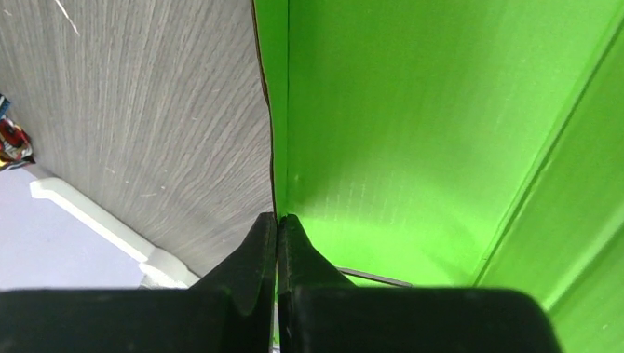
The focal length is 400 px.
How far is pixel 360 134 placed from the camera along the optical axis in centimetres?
13.5

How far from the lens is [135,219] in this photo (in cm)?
44.4

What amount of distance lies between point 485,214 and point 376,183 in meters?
0.037

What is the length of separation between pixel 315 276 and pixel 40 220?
63.1cm

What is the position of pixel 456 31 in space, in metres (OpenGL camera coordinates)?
(0.038, 0.038, -0.107)

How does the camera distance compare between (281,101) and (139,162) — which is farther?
(139,162)

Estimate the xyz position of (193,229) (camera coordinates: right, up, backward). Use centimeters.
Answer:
(-11.1, -5.0, -37.1)

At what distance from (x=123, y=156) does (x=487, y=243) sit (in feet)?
0.878

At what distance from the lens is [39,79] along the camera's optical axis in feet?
0.864

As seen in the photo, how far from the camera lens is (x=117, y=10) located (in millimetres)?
169

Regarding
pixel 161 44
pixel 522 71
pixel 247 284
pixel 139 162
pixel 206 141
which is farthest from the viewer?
pixel 139 162

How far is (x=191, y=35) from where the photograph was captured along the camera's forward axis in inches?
6.32

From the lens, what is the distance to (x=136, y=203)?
0.393 m

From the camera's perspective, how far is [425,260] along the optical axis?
0.524 ft

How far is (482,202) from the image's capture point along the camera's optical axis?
0.136m

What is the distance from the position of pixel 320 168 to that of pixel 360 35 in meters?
0.048

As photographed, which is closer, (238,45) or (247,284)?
(247,284)

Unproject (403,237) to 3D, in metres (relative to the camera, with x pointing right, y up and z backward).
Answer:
(0.034, -0.023, -0.155)

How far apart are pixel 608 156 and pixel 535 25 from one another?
0.041 metres

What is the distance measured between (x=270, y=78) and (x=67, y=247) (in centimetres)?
59.6

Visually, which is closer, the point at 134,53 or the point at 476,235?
the point at 476,235

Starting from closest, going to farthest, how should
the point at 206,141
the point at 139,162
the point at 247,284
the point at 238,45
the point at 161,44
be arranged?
1. the point at 247,284
2. the point at 238,45
3. the point at 161,44
4. the point at 206,141
5. the point at 139,162

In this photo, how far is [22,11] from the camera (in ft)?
0.665
